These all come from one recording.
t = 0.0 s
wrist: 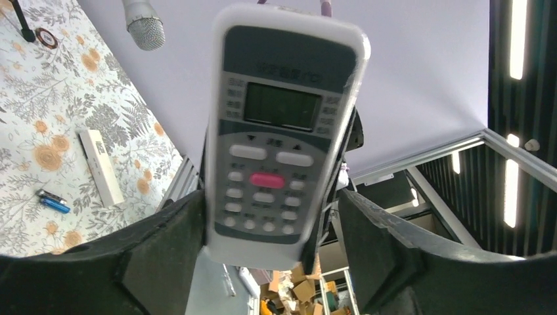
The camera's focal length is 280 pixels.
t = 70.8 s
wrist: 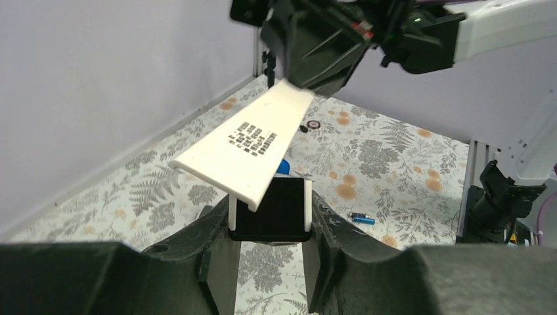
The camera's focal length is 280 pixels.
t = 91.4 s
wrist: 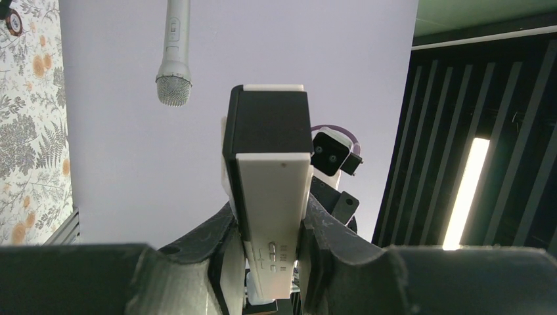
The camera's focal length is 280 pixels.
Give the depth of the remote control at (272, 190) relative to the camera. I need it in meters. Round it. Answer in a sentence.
Its depth is about 0.08 m.
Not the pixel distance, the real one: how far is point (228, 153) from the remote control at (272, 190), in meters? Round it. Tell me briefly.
Somewhere around 0.02 m.
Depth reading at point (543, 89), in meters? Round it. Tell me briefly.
Maybe 1.50 m.
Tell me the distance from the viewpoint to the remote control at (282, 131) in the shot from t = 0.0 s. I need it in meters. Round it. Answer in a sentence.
The camera is 0.11 m from the remote control at (282, 131) in the shot from t = 0.0 s.
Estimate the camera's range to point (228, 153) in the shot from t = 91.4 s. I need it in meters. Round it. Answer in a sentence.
It's roughly 0.07 m from the lens.
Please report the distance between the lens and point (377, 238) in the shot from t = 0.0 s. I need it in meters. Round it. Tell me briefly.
Approximately 0.10 m.
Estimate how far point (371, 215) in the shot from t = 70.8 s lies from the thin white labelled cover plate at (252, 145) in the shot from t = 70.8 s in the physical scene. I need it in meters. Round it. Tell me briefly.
Estimated: 0.53 m.
